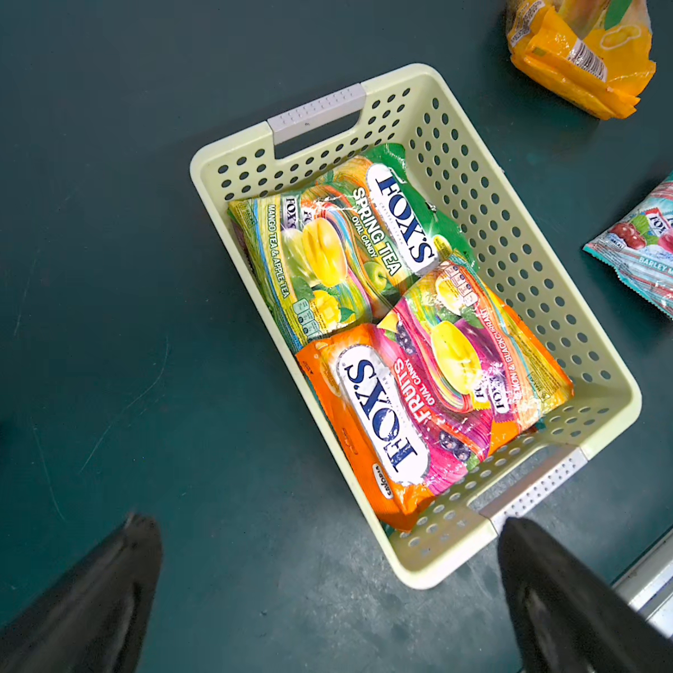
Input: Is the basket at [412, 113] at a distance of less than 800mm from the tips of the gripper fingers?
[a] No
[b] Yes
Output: [b]
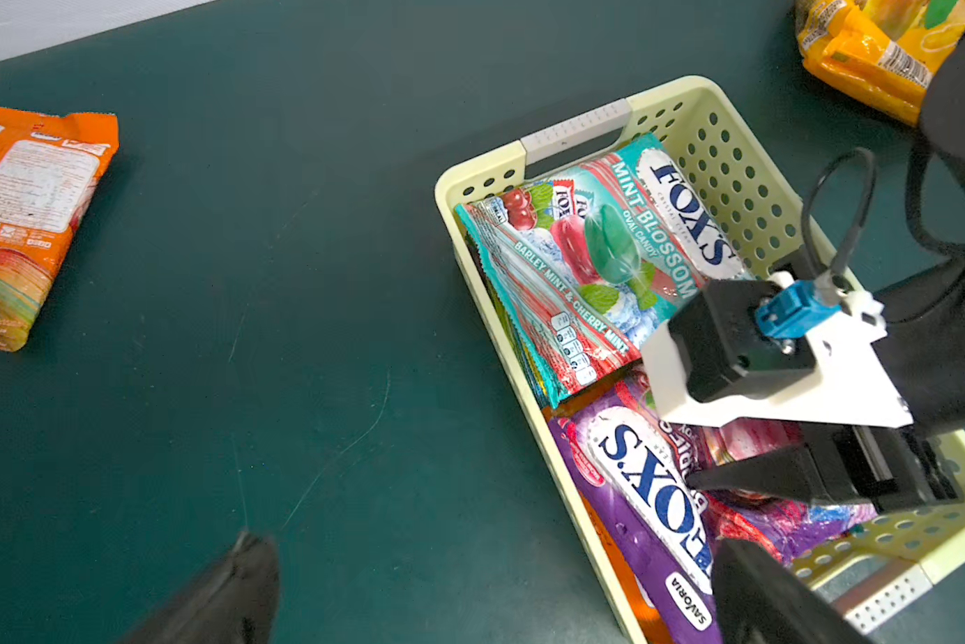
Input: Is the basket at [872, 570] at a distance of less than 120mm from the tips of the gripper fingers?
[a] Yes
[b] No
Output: [b]
